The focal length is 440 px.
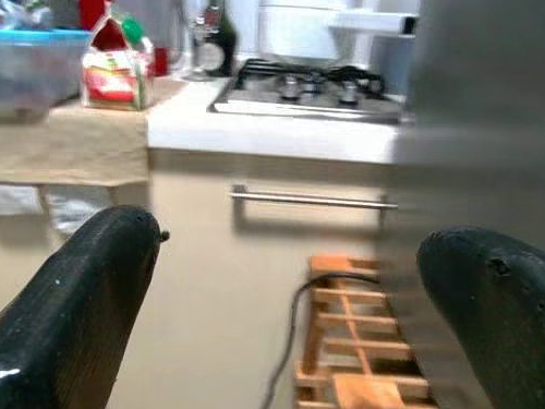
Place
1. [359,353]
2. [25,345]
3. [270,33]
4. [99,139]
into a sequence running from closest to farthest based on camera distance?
[25,345]
[359,353]
[99,139]
[270,33]

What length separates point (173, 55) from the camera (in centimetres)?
86.8

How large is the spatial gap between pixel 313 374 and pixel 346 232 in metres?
0.182

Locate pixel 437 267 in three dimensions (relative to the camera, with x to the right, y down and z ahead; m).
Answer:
(0.036, 0.014, 0.097)

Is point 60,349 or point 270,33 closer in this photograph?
point 60,349

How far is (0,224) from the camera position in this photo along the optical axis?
585 mm

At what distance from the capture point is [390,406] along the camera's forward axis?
366mm

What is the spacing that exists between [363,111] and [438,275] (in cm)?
51.3

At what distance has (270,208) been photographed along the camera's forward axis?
0.564 m

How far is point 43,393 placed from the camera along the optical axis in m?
0.055

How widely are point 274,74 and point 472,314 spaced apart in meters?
0.788

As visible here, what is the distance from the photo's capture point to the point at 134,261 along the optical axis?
0.086 metres

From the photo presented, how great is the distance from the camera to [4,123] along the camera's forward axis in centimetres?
50.4

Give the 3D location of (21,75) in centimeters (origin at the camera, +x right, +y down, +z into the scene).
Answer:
(-27.8, -14.2, 46.5)

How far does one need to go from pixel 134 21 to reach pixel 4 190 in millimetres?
270

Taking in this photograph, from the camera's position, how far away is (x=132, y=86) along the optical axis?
1.644 feet

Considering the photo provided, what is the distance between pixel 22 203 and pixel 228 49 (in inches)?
19.71

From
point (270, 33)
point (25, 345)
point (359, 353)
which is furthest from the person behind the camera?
point (270, 33)

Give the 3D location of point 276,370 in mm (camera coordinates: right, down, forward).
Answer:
(4, 246, 645)

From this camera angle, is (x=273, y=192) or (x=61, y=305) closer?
(x=61, y=305)

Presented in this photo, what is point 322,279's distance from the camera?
0.549 meters

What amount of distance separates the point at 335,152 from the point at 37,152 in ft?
1.190
